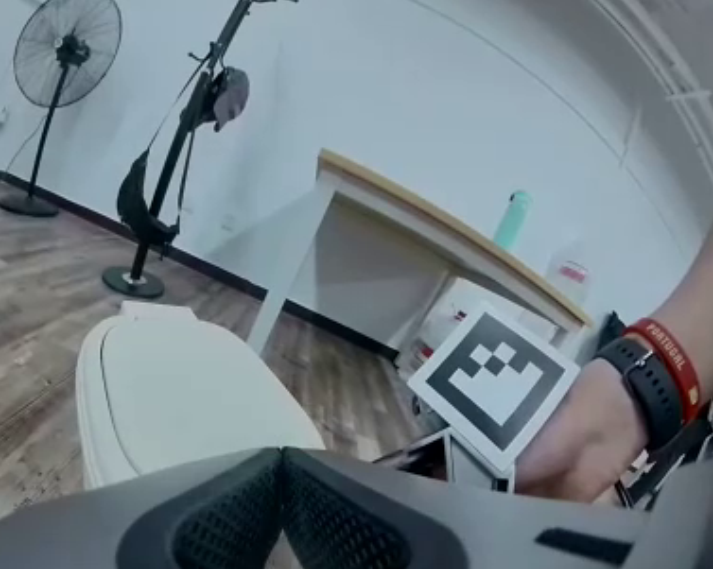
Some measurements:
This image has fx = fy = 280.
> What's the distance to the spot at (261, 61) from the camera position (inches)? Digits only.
60.1
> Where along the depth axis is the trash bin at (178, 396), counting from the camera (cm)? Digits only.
22.3
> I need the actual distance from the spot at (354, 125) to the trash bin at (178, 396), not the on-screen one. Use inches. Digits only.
73.3
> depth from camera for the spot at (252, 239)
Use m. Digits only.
1.760
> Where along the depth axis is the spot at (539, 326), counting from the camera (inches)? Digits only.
76.3
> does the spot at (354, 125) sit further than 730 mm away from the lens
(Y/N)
Y.
